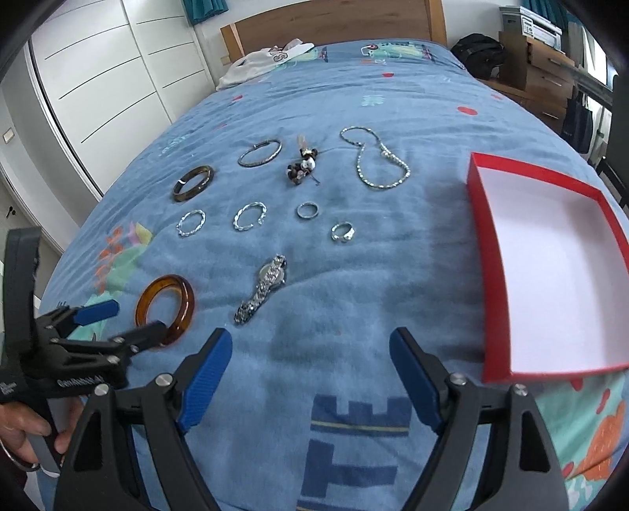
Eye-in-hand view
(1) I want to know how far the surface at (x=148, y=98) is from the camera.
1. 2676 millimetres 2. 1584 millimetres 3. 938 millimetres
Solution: 3
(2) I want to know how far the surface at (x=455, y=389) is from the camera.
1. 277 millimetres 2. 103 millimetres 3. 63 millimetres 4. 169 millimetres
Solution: 3
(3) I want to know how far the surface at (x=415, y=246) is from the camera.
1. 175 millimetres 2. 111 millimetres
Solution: 1
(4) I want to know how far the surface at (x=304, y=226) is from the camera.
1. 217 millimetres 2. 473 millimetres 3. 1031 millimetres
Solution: 1
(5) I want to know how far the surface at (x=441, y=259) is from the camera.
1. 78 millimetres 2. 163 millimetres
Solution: 2
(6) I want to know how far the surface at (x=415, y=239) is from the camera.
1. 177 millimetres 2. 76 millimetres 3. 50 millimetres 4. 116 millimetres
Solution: 1
